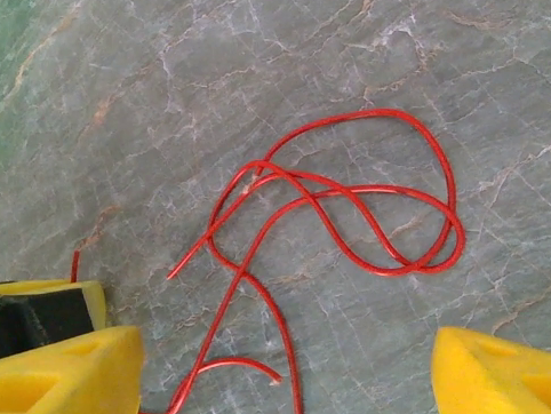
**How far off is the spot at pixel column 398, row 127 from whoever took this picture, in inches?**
8.3 in

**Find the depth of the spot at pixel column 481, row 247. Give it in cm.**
18.7 cm

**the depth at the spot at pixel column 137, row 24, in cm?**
31.0 cm

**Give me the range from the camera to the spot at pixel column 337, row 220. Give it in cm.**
22.0 cm

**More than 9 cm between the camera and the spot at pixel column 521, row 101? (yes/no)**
Yes

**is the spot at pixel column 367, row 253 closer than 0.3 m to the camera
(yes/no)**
Yes

